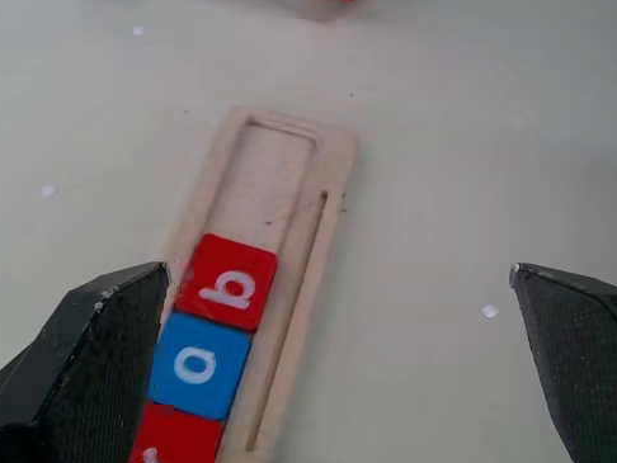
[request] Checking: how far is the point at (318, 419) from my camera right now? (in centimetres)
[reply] ~17 cm
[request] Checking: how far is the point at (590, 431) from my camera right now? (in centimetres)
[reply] ~8 cm
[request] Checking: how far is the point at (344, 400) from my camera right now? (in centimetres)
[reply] ~18 cm
